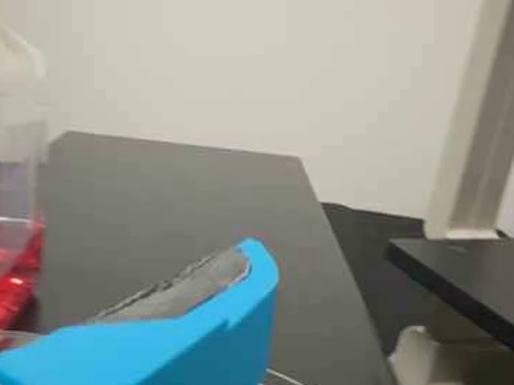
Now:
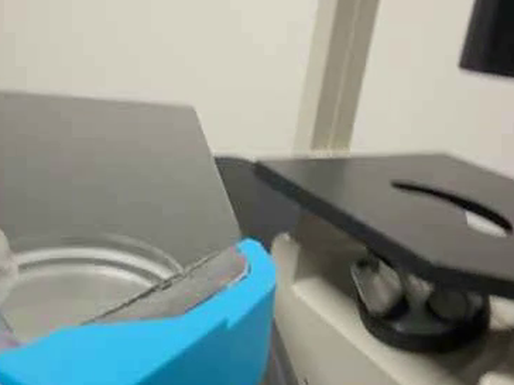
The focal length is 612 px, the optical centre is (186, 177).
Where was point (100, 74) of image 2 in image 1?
[195, 111]
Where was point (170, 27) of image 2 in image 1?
[269, 65]
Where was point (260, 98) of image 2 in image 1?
[362, 141]
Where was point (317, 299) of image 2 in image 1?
out of view
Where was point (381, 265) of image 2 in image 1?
out of view
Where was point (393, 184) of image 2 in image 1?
out of view
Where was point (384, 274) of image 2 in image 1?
out of view
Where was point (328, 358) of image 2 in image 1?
out of view
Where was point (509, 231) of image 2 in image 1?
out of view
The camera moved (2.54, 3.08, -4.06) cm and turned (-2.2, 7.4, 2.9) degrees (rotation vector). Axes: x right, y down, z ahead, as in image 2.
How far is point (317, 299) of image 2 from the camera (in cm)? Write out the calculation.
Same point in image 1: out of view, so can't triangulate
Estimated depth ~ 41.8 cm
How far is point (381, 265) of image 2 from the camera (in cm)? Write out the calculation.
Same point in image 1: out of view, so can't triangulate
Estimated depth ~ 34.9 cm
